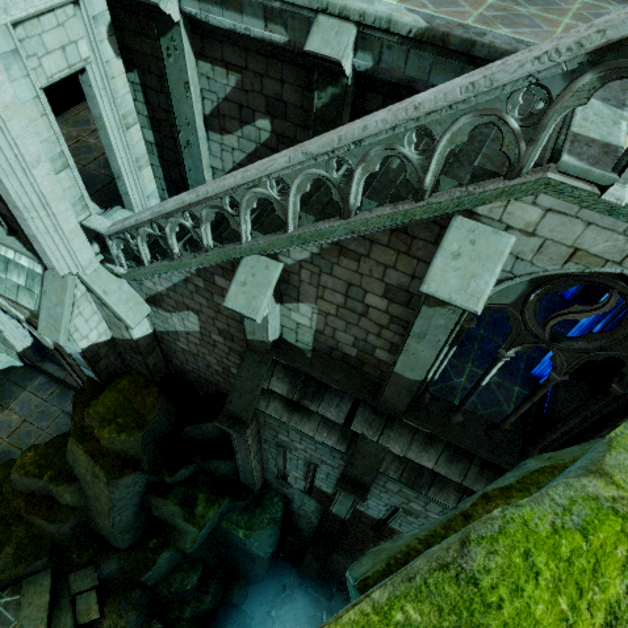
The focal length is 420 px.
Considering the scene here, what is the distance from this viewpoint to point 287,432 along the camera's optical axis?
34.0 ft

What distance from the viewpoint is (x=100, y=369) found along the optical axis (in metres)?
12.2

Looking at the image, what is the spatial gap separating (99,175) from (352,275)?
35.7ft

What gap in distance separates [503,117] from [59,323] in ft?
33.7

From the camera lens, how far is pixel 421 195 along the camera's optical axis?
523 centimetres

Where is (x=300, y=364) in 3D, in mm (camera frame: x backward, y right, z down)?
(-8859, -292, 1108)

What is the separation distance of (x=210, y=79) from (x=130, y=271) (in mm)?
4494

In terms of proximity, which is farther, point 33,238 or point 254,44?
point 33,238

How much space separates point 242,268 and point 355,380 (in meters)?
3.25

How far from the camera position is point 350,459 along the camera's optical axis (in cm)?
894

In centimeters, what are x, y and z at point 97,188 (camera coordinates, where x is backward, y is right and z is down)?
(-1346, -670, -381)

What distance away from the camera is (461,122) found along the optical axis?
4508 mm

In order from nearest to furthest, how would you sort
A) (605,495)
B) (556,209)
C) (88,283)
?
(605,495), (556,209), (88,283)

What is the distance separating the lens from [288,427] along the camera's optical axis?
31.2ft

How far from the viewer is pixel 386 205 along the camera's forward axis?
573 centimetres

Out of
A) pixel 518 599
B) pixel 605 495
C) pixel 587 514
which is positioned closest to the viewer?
pixel 518 599

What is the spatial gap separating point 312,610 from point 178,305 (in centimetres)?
1622

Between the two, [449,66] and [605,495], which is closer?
[605,495]

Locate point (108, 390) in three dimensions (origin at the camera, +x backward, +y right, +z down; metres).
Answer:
(-11.30, -5.59, 2.13)

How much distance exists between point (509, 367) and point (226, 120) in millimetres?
8659

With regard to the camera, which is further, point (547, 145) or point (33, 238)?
point (33, 238)

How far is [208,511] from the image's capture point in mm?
12711

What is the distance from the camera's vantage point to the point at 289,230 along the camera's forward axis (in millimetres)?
6716
